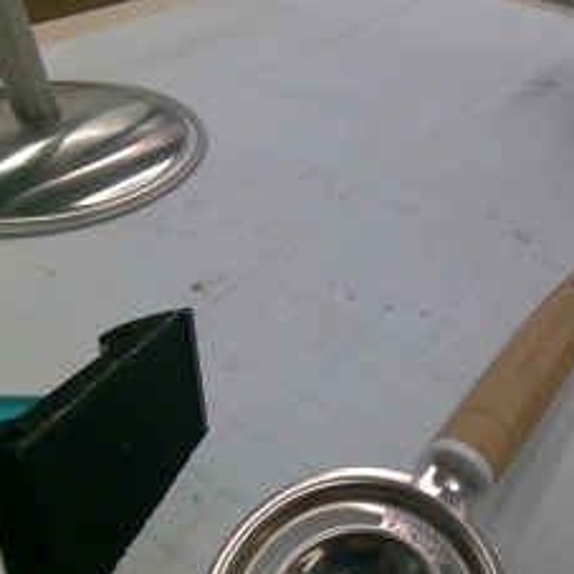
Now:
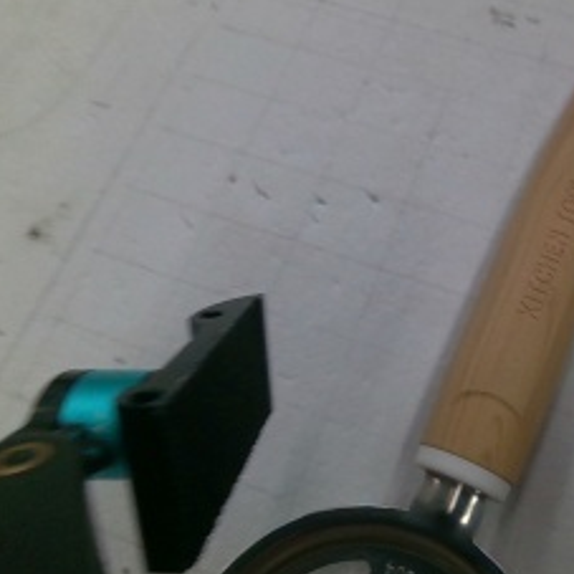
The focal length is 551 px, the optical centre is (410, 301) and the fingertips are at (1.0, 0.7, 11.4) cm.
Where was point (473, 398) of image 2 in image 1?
[477, 412]
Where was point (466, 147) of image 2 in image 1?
[490, 298]
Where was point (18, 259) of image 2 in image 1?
[182, 298]
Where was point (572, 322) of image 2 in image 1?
[548, 393]
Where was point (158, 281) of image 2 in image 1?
[269, 329]
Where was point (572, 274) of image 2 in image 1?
[551, 362]
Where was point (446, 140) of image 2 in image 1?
[476, 292]
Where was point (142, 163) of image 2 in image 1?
[277, 265]
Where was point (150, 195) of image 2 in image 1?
[277, 282]
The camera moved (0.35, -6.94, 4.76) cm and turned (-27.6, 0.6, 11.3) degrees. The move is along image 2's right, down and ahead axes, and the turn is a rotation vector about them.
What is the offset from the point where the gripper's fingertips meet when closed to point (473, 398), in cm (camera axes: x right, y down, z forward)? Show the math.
In image 1: (477, 412)
Lens distortion: small
With the camera's turn undone = (477, 412) rotated by (27.6, -0.6, -11.3) degrees = (467, 127)
Disparity in y = 127 - 398 = -271 px
Pixels from centre = 127 - 301 = -174 px
Depth = (focal length · move down - pixels from centre · move ahead) / disparity = (551 · (-6.94) - (-174) · 4.76) / (-271) = (-3823.94 - (-828.24)) / (-271) = -2995.7 / (-271) = 11.1 cm
Right of the camera = (x - centre x) · depth / focal length = (473 - 410) · 11.1 / 551 = 1.3 cm
Down from the camera = (y - centre y) · depth / focal length = (398 - 301) · 11.1 / 551 = 2.0 cm
Offset = (right, down, depth) - fingertips = (1.3, 2.0, 11.1) - (1.0, 0.7, 11.4) = (0.3, 1.3, -0.3) cm
Between the fingers? maybe
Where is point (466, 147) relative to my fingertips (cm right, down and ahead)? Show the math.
In image 1: (490, 298)
Lens distortion: small
With the camera's turn undone = (490, 298) rotated by (27.6, -0.6, -11.3) degrees = (463, -7)
Disparity in y = -7 - 147 = -154 px
Pixels from centre = -7 - 301 = -308 px
Depth = (focal length · move down - pixels from centre · move ahead) / disparity = (551 · (-6.94) - (-308) · 4.76) / (-154) = (-3823.94 - (-1466.08)) / (-154) = -2357.86 / (-154) = 15.3 cm
Right of the camera = (x - centre x) · depth / focal length = (466 - 410) · 15.3 / 551 = 1.6 cm
Down from the camera = (y - centre y) · depth / focal length = (147 - 301) · 15.3 / 551 = -4.3 cm
Offset = (right, down, depth) - fingertips = (1.6, -4.3, 15.3) - (1.0, 0.7, 11.4) = (0.6, -5.0, 3.9) cm
Between the fingers? no
